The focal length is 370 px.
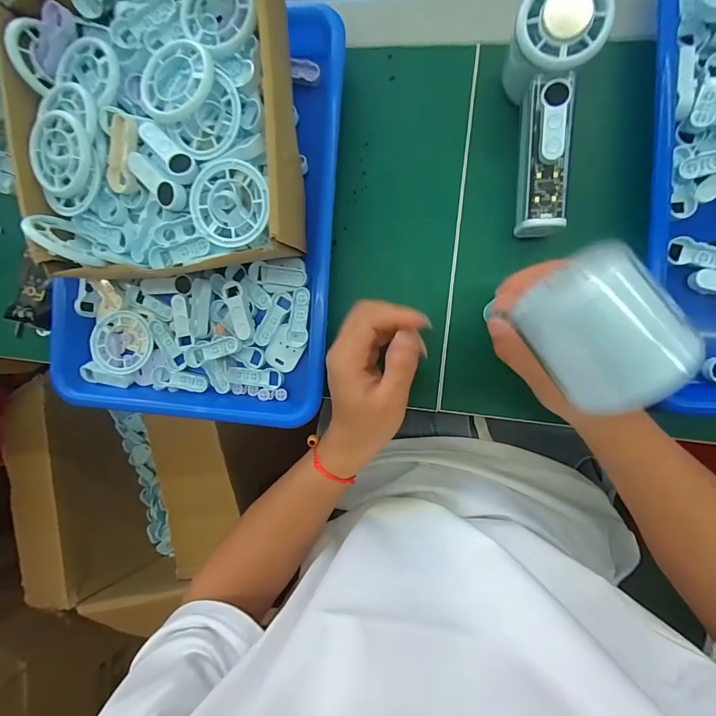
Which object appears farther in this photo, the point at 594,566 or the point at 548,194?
the point at 594,566

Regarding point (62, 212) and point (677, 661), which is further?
point (62, 212)

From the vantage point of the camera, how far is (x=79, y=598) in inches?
23.23

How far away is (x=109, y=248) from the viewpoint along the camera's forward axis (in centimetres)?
28.3

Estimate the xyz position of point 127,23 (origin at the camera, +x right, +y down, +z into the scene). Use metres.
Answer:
(-0.162, -0.235, 0.262)

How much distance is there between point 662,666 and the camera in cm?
21.6

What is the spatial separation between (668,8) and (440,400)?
31.2 centimetres

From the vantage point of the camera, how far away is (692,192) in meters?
0.267

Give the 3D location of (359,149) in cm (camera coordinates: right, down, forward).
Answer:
(0.2, -17.5, 31.3)

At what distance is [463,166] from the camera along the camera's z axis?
0.302 m

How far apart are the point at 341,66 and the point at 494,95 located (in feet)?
0.400

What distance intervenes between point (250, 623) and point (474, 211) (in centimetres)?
34.9

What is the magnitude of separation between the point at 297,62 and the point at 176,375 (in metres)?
0.284

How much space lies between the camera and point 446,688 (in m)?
0.187

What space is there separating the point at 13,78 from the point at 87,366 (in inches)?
8.69

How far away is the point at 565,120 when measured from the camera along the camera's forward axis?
9.74 inches

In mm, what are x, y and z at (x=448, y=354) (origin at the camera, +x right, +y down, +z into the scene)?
(76, -3, 310)

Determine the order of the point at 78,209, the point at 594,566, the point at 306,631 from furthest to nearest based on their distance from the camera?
the point at 594,566
the point at 78,209
the point at 306,631

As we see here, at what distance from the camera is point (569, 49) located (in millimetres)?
239

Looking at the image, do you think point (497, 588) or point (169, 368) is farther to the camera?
point (169, 368)

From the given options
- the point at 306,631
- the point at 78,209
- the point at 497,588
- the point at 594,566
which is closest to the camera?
the point at 306,631

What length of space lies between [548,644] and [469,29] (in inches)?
18.18

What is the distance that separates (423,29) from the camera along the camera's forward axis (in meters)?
0.333
